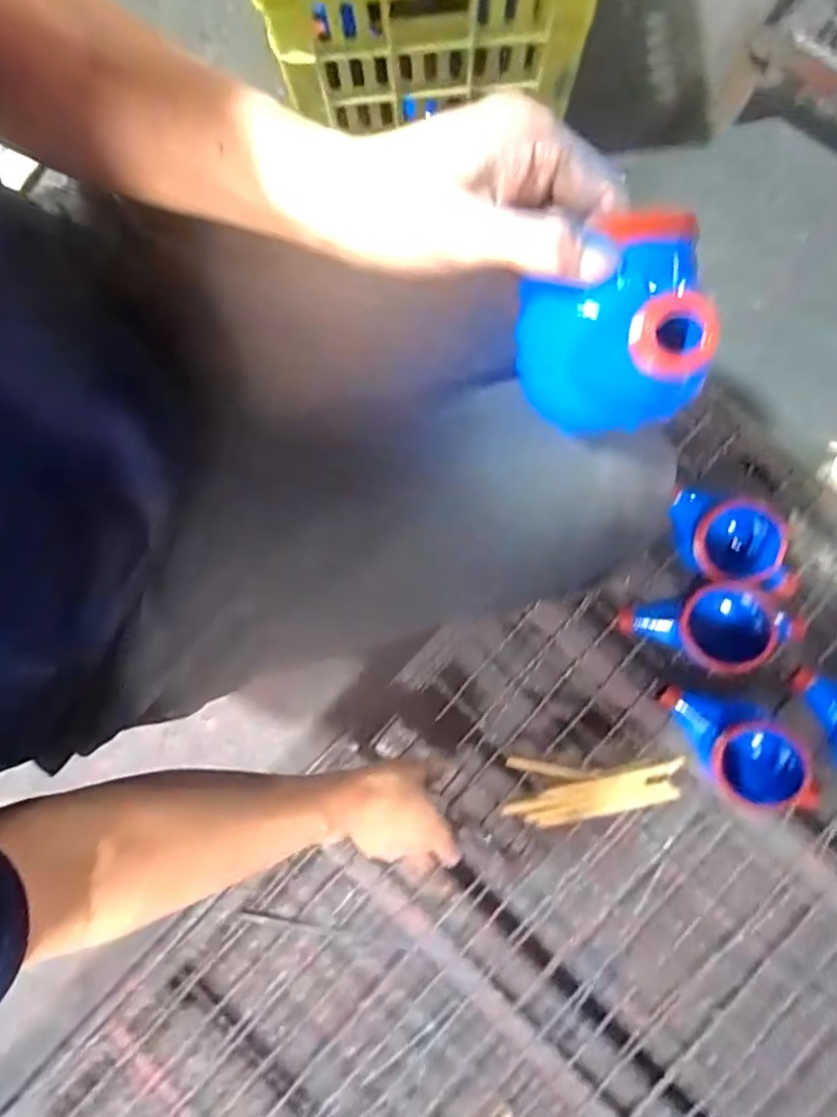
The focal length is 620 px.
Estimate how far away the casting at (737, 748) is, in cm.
59.3
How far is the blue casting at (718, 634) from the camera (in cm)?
60.8
